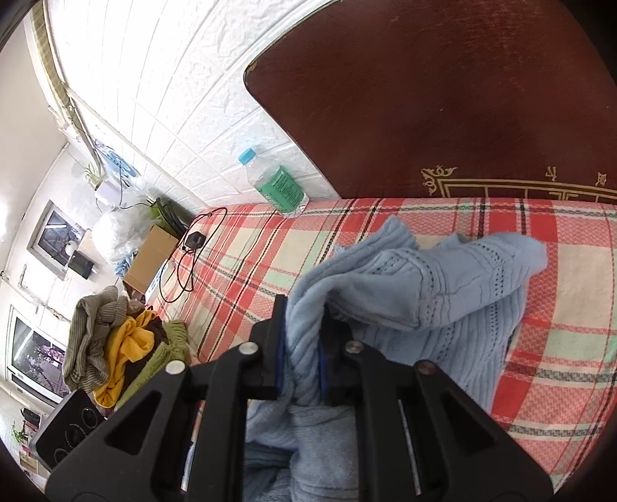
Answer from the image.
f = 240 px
From the image, the width of the bottle is estimated at 0.062 m.
The dark brown headboard is at a depth of 0.174 m.
Of the pair the bottle and the plaid bedspread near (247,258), the one farther out is the plaid bedspread.
The bottle near (273,182) and the plaid bedspread near (247,258) sit about 0.167 m from each other.
